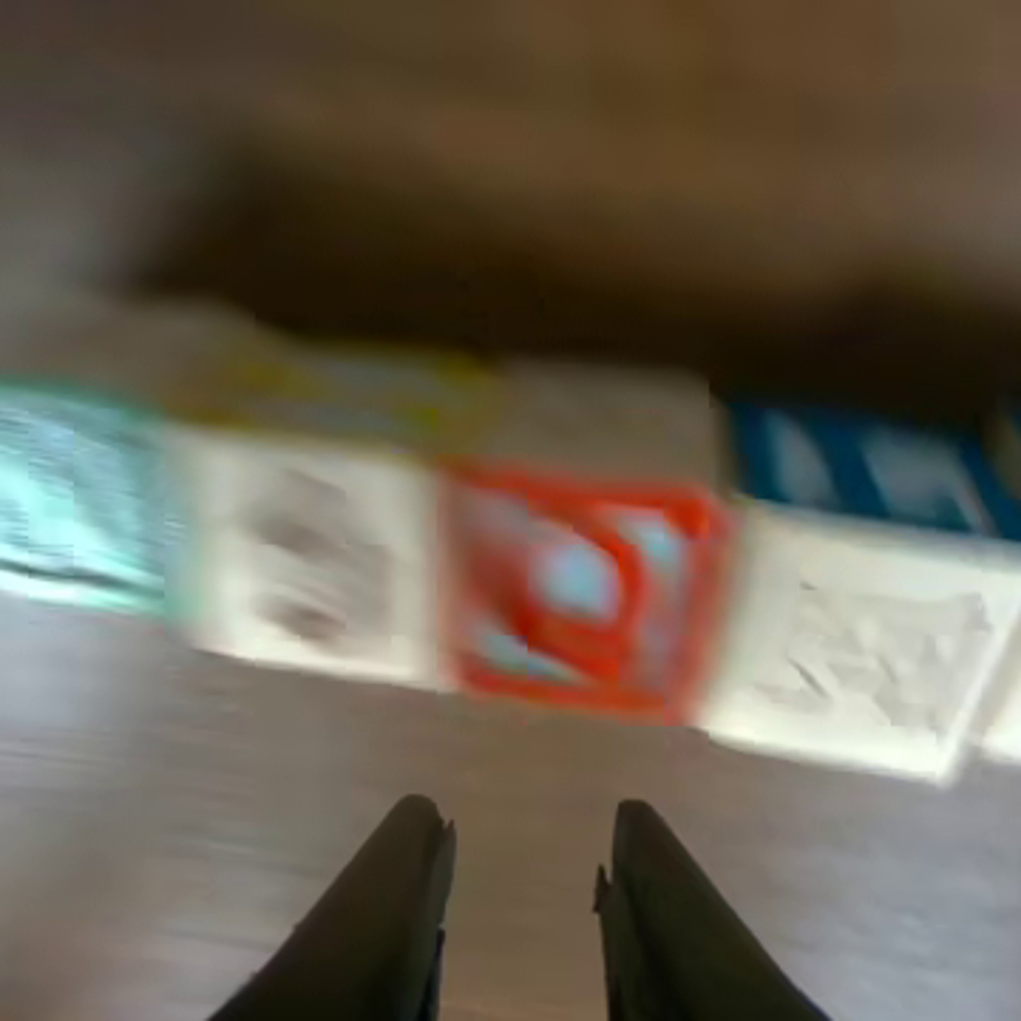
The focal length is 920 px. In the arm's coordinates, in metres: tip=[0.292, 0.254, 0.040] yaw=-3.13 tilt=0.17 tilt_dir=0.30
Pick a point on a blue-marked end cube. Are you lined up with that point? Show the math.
Blue-marked end cube: pixel (832, 463)
Going straight down, the gripper lands at: (544, 723)
Gap right in the picture ≈ 0.030 m
Gap up in the picture ≈ 0.031 m
Picture right, in the arm's axes = (cos(yaw), sin(yaw)) = (cos(-3.13), sin(-3.13)) = (-1.000, -0.012)
Picture up, in the arm's axes = (-sin(yaw), cos(yaw)) = (0.012, -1.000)
Move = gap right * picture right + gap up * picture up = 0.030 * (-1.000, -0.012) + 0.031 * (0.012, -1.000) = (-0.030, -0.031) m
Goal = tip + move = (0.292, 0.254) + (-0.030, -0.031) = (0.262, 0.223) m
Distance to move = sqrt((-0.030)^2 + (-0.031)^2) = 0.043 m
Lined up (within 0.02 m)? 0.043 >= 0.02, so no
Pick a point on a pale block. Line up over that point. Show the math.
Pale block: pixel (310, 582)
Going straight down, the gripper lands at: (544, 723)
Gap right in the picture ≈ -0.028 m
Gap up in the picture ≈ 0.017 m
Picture right, in the arm's axes = (cos(yaw), sin(yaw)) = (cos(-3.13), sin(-3.13)) = (-1.000, -0.012)
Picture up, in the arm's axes = (-sin(yaw), cos(yaw)) = (0.012, -1.000)
Move = gap right * picture right + gap up * picture up = -0.028 * (-1.000, -0.012) + 0.017 * (0.012, -1.000) = (0.028, -0.017) m
Goal = tip + move = (0.292, 0.254) + (0.028, -0.017) = (0.320, 0.237) m
Distance to move = sqrt(0.028^2 + (-0.017)^2) = 0.033 m
Lined up already (within 0.02 m)? 0.033 >= 0.02, so no
